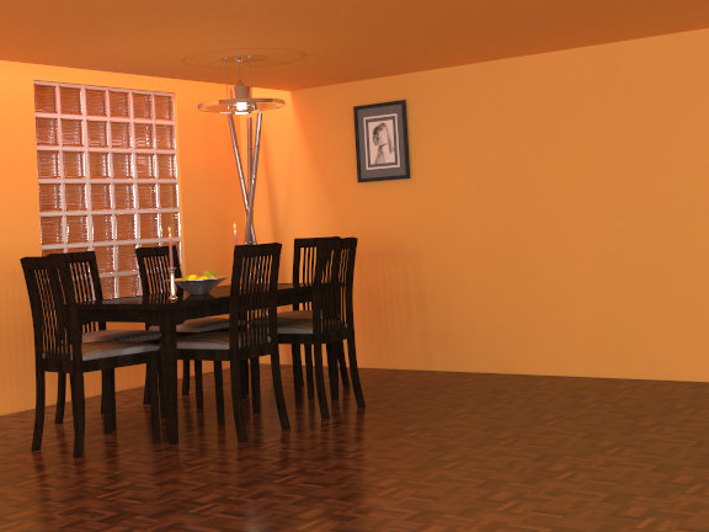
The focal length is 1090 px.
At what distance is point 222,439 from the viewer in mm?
4571

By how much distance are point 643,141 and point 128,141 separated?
284 cm

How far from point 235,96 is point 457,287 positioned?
5.72ft

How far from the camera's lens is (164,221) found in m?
6.46

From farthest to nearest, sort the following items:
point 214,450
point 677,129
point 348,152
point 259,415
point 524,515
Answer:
point 348,152 → point 677,129 → point 259,415 → point 214,450 → point 524,515

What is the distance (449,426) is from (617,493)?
49.6 inches

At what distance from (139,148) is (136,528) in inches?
135

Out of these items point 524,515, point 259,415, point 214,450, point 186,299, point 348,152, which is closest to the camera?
point 524,515

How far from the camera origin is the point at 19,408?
5549 millimetres

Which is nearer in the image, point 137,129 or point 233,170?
point 137,129

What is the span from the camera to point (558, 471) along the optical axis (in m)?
3.74

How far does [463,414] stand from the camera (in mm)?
4883

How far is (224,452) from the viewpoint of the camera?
4.29m

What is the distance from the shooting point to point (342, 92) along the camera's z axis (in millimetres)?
6554

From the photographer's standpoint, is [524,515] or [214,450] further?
[214,450]

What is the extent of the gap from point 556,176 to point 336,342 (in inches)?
58.6

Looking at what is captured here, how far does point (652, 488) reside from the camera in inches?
136

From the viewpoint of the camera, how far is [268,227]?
694 cm

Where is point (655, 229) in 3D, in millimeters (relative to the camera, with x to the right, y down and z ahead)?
(1502, -186, 5543)

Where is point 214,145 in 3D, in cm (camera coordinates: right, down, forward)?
(-88, -76, 682)

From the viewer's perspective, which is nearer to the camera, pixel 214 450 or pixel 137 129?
pixel 214 450

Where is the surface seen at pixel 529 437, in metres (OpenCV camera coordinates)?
(0.67, 0.66, 4.31)

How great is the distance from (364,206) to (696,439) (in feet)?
9.29
